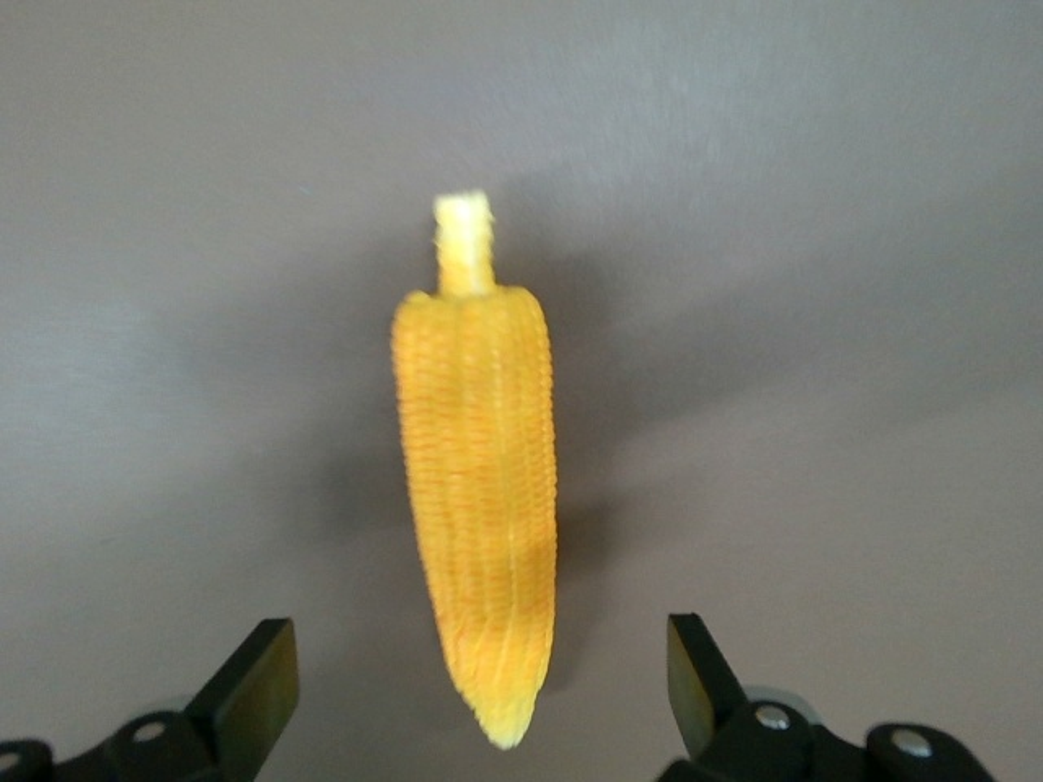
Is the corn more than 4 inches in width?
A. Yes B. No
B
